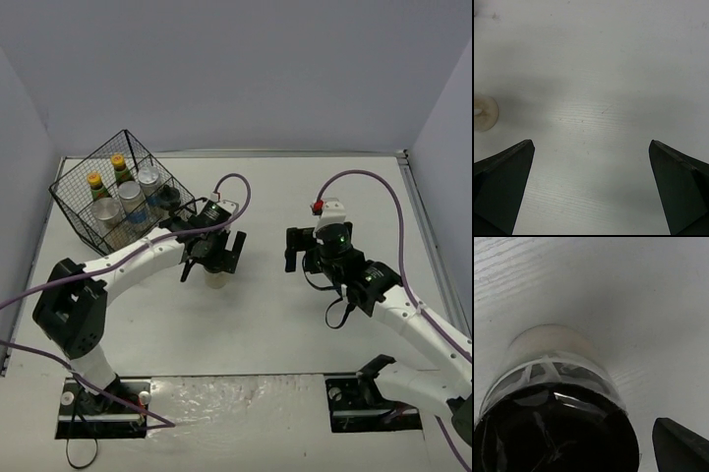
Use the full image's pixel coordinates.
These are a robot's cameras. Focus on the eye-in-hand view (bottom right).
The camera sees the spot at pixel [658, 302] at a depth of 0.217 metres.
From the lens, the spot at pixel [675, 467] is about 0.122 metres away.
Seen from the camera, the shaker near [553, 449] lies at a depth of 0.107 metres.
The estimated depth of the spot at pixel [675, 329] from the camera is 0.223 metres.
